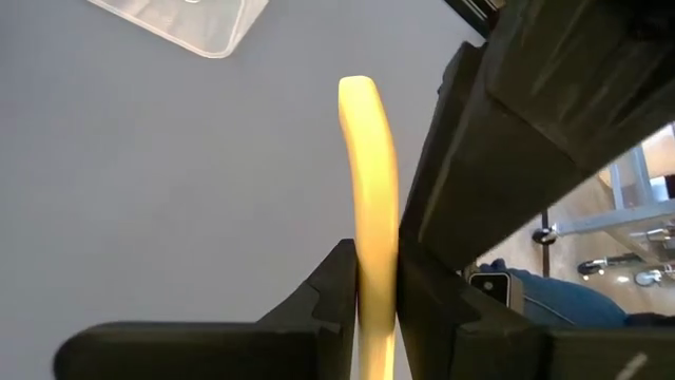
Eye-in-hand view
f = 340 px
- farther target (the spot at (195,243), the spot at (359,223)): The spot at (195,243).
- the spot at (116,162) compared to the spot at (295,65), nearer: The spot at (116,162).
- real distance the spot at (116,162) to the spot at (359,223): 19.5 centimeters.
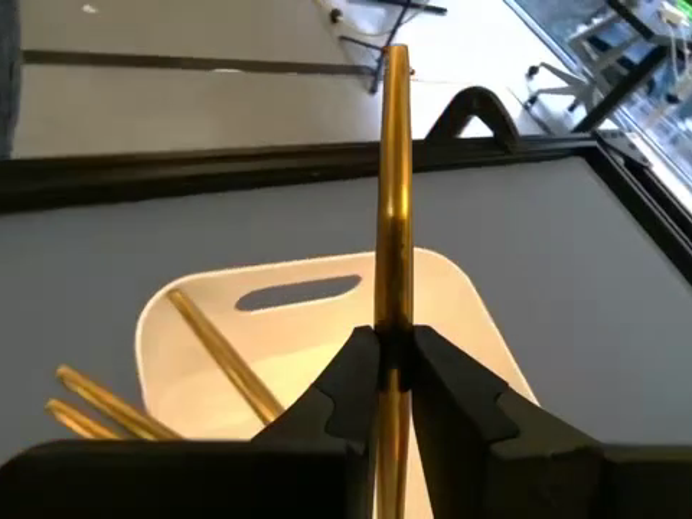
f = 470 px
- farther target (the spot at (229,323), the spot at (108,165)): The spot at (108,165).
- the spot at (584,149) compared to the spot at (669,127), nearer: The spot at (584,149).
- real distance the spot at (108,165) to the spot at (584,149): 47.1 centimeters.
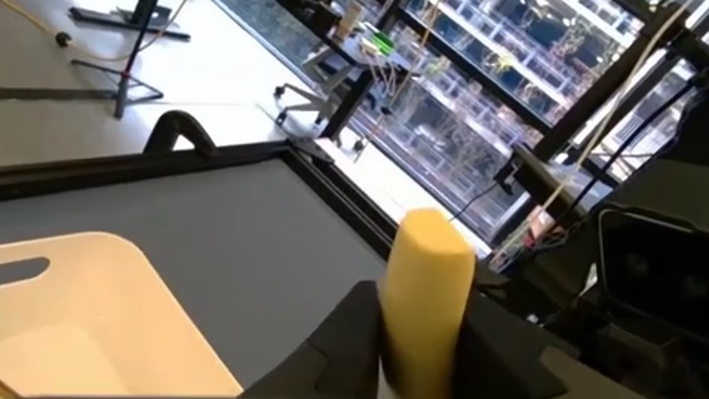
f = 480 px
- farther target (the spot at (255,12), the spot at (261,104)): The spot at (255,12).
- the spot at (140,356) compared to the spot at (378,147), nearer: The spot at (140,356).
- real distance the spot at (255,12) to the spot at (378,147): 144.3 centimeters.
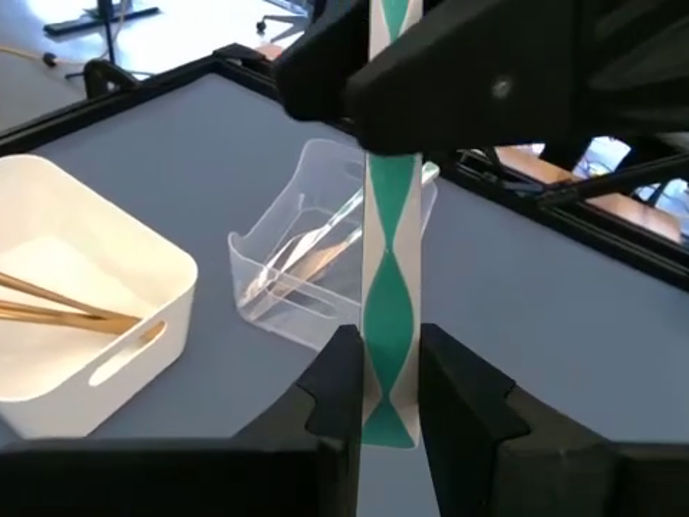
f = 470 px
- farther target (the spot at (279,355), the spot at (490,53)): The spot at (279,355).
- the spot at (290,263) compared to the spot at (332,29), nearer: The spot at (332,29).
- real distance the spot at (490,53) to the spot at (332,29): 3.2 centimeters.
